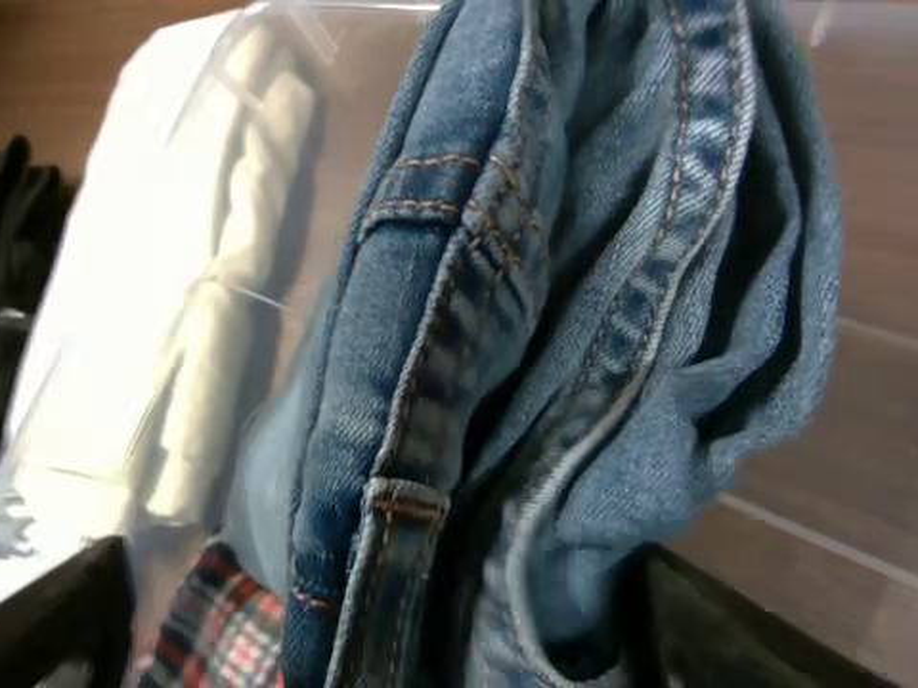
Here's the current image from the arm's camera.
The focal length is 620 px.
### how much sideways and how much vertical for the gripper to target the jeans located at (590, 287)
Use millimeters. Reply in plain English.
The planar move that aligns the end effector with the jeans located at (590, 287) is 28 millimetres right and 41 millimetres up.

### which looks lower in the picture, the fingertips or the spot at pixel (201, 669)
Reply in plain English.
The spot at pixel (201, 669) is lower in the picture.

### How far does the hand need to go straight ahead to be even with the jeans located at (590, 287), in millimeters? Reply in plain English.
Moving straight along its axis, the tool tip reaches the level of the jeans located at (590, 287) after 12 millimetres.

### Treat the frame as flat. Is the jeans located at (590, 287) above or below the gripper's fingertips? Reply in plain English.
In the frame, the jeans located at (590, 287) is above the gripper's fingertips.

